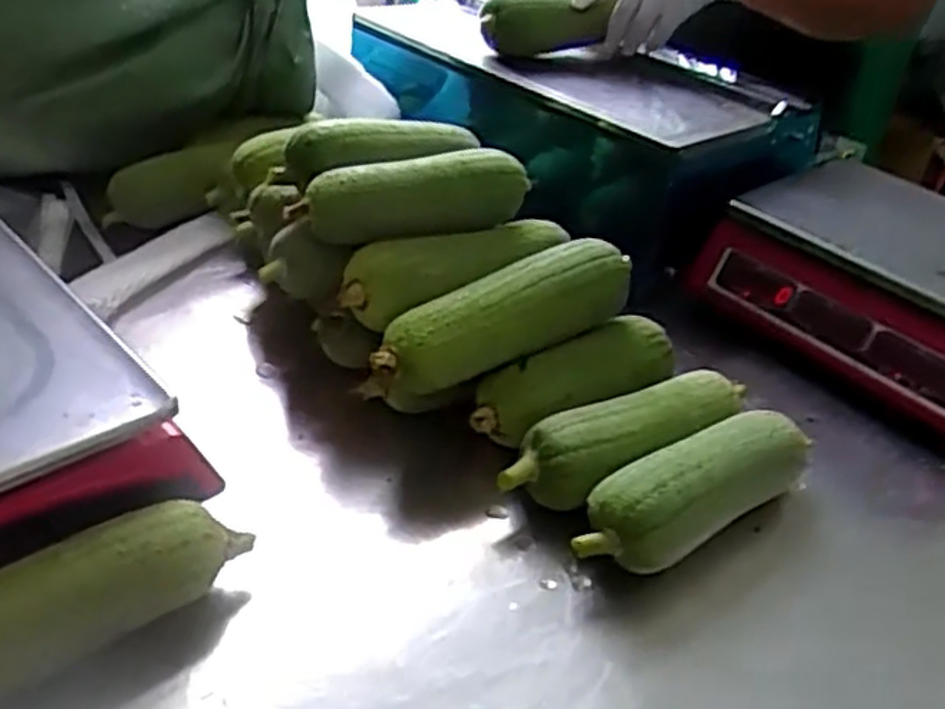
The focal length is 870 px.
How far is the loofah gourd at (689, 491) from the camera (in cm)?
58.4
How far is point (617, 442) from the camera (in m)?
0.595
